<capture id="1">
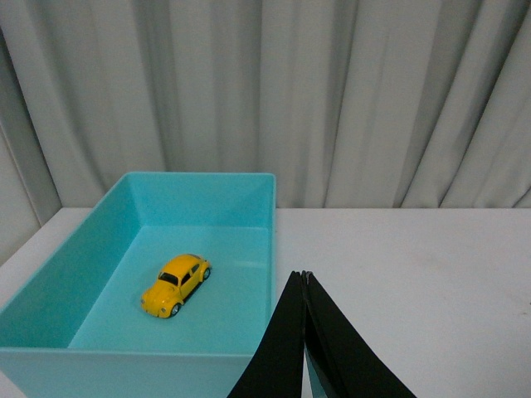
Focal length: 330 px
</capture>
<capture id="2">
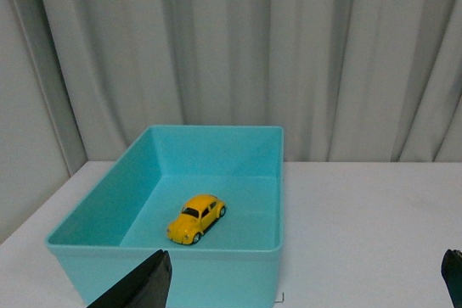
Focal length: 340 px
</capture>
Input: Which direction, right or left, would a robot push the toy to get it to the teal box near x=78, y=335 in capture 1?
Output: left
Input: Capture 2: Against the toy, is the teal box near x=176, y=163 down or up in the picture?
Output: up
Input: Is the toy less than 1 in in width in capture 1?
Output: no
